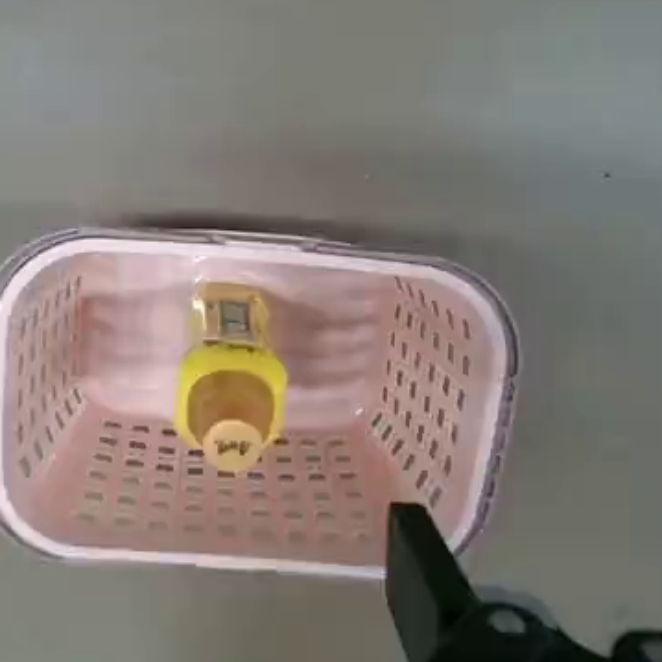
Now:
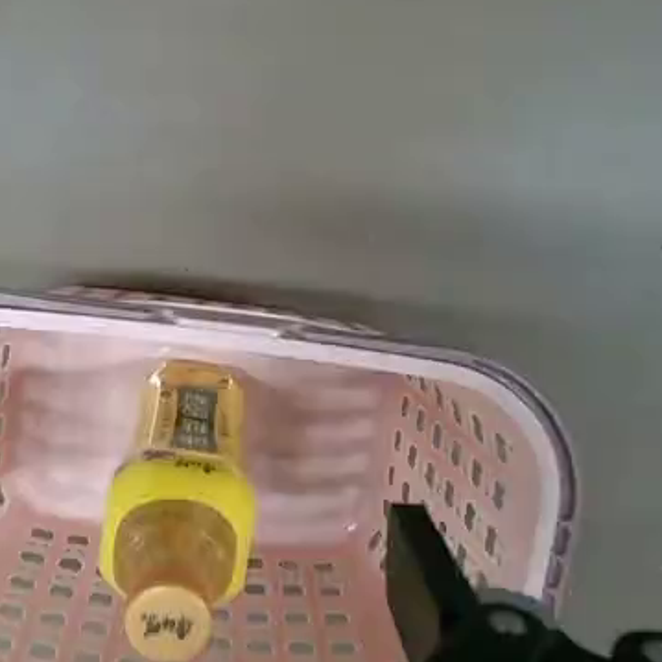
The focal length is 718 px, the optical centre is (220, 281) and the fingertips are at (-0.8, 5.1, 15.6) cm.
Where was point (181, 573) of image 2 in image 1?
[239, 414]
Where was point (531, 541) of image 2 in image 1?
[486, 391]
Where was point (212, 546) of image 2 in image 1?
[259, 400]
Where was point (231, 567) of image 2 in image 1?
[272, 415]
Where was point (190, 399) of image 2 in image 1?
[229, 309]
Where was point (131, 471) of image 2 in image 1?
[196, 352]
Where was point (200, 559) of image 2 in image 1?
[251, 407]
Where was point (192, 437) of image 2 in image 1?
[235, 332]
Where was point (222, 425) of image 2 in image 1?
[256, 325]
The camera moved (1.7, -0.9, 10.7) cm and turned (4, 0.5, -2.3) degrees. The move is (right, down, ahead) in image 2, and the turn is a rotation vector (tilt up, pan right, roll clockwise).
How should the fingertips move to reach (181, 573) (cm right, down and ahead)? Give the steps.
Match in image 1: (239, 414)
Lens distortion: small
Corrected for the turn = (239, 414) rotated by (-4, -0.5, 2.3) degrees = (227, 467)
Parallax in y = 467 − 573 = -106 px
Pixels from centre = 467 − 281 = 186 px
Depth = (focal length × move down − pixels from centre × move ahead) ÷ parallax = (718 × (-0.9) − 186 × 10.7) ÷ (-106) = (-646.2 − 1990.2) ÷ (-106) = -2636.4 ÷ (-106) = 24.9 cm
Right of the camera = (x − centre x) × depth ÷ focal length = (181 − 220) × 24.9 ÷ 718 = -1.4 cm
Down from the camera = (y − centre y) × depth ÷ focal length = (573 − 281) × 24.9 ÷ 718 = 10.1 cm
Offset = (right, down, depth) − fingertips = (-1.4, 10.1, 24.9) − (-0.8, 5.1, 15.6) = (-0.6, 5.0, 9.3) cm
Would closing now pinch that exact spot? no
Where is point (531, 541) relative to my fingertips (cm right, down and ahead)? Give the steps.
Match in image 1: (486, 391)
Lens distortion: small
Corrected for the turn = (486, 391) rotated by (-4, -0.5, 2.3) degrees = (477, 453)
Parallax in y = 453 − 541 = -88 px
Pixels from centre = 453 − 281 = 172 px
Depth = (focal length × move down − pixels from centre × move ahead) ÷ parallax = (718 × (-0.9) − 172 × 10.7) ÷ (-88) = (-646.2 − 1840.4) ÷ (-88) = -2486.6 ÷ (-88) = 28.3 cm
Right of the camera ≈ 12.4 cm
Down from the camera ≈ 10.4 cm
Offset = (right, down, depth) − fingertips = (12.4, 10.4, 28.3) − (-0.8, 5.1, 15.6) = (13.2, 5.3, 12.7) cm
Would closing now pinch that exact spot? no
